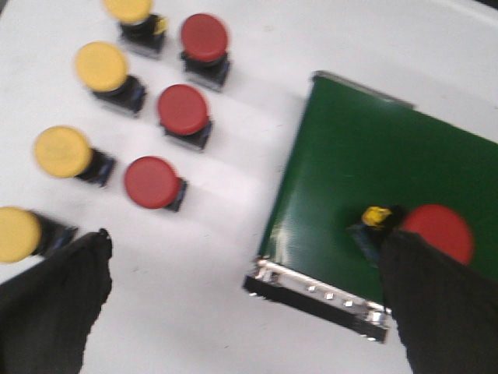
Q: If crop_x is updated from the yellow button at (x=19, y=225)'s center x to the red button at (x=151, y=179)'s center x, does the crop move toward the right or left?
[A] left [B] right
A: [B]
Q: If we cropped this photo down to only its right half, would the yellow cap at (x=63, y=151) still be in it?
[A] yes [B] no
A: [B]
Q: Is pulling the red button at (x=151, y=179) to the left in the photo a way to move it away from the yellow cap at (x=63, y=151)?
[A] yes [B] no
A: [B]
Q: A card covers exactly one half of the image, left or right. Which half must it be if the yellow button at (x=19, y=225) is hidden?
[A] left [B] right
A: [A]
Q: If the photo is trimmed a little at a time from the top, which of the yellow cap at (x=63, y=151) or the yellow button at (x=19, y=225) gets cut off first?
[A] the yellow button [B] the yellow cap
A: [B]
